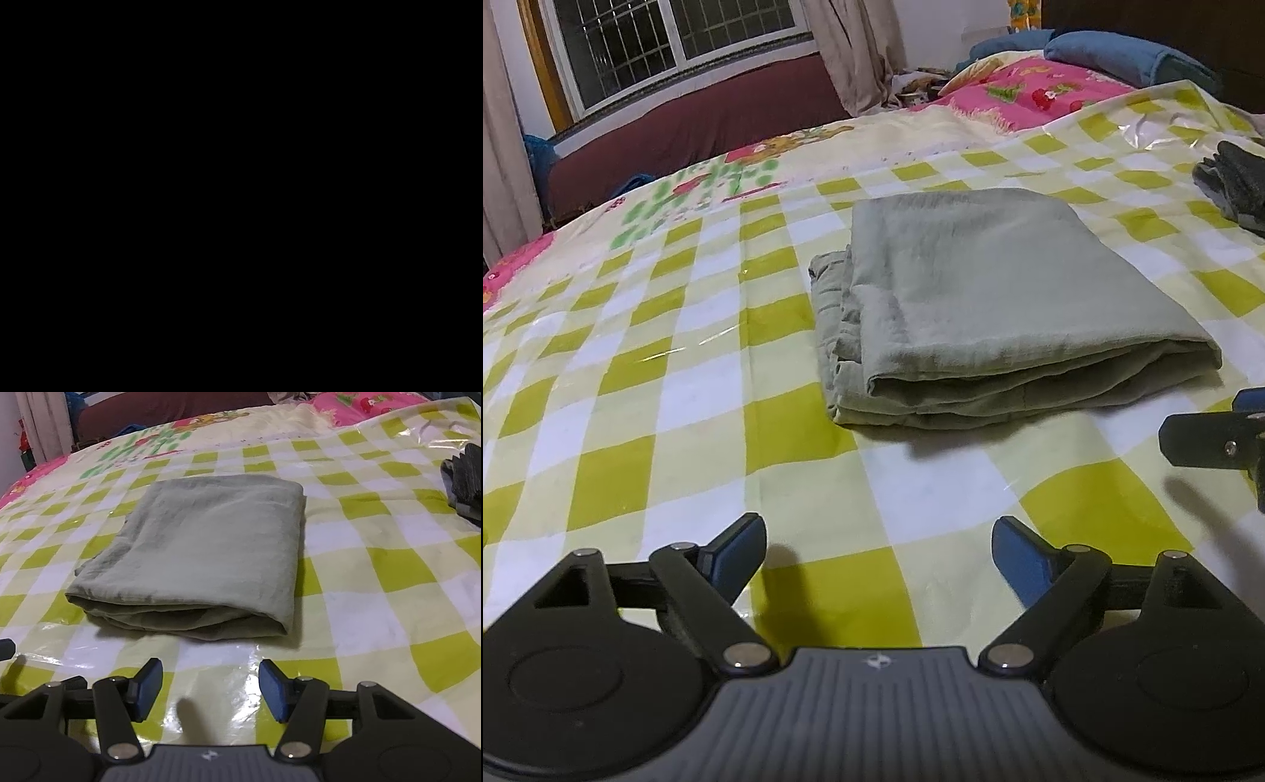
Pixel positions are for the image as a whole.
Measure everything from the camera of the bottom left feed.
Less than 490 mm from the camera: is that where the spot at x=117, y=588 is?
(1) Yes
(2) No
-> 1
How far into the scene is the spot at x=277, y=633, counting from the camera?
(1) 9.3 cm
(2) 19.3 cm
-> 2
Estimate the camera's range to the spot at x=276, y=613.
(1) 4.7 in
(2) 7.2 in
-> 2
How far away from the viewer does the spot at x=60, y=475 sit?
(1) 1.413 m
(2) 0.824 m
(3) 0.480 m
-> 2
